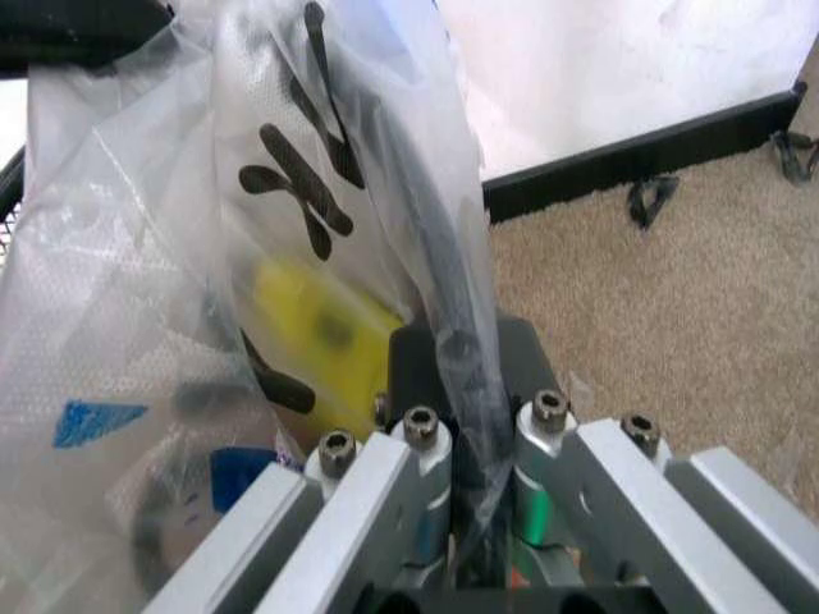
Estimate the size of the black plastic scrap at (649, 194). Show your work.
Real size ~ 6.4 cm
Endpoints: (632, 218), (663, 176)
Size in the image = sqrt((663 - 632)**2 + (218 - 176)**2) = 52 px
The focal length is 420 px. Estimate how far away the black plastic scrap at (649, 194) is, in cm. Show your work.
Depth = focal length * real size / size in the image = 420 * 6.4 / 52 = 51.7 cm
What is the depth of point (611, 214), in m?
0.50
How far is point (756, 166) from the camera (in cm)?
50.0
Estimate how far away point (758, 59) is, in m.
0.45
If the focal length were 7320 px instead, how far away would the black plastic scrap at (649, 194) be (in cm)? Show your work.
Depth = focal length * real size / size in the image = 7320 * 6.4 / 52 = 900.9 cm
